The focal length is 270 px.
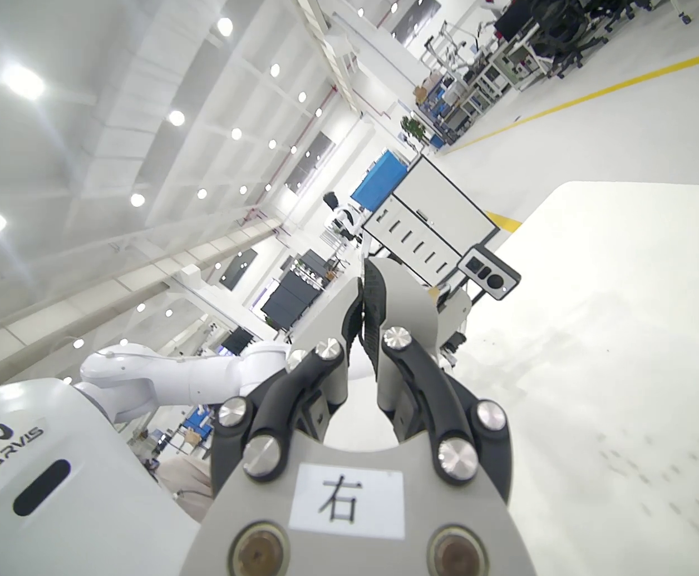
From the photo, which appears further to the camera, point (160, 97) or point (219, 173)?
point (219, 173)

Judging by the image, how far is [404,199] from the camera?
85.96 inches

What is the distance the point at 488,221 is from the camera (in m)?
2.15

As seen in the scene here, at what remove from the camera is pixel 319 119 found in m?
6.24

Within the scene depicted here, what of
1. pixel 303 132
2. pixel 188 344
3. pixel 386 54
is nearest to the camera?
pixel 386 54

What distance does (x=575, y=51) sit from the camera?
286.5cm

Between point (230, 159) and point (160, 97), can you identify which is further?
point (230, 159)

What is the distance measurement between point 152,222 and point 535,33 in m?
6.39

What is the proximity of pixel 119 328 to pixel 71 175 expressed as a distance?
2.79 metres

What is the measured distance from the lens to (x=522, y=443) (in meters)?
0.31

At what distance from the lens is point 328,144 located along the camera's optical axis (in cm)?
638.3

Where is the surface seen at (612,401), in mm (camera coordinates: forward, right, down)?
(254, 267, 116)

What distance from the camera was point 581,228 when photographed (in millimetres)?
428

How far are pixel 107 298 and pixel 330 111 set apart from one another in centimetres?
598.0

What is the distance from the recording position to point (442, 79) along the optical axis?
5003mm

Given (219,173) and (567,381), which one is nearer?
(567,381)

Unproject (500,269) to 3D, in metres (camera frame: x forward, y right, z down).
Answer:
(0.294, 0.171, -0.021)

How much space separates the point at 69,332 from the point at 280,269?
396.9 centimetres

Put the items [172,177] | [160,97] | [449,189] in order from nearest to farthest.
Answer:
[449,189] → [160,97] → [172,177]

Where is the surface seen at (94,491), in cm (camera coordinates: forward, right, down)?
(31.1, -32.1, 25.8)

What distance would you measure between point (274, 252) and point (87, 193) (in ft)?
12.60

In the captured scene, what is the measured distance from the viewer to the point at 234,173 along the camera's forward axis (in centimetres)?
541.9

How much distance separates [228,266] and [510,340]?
22.872 feet
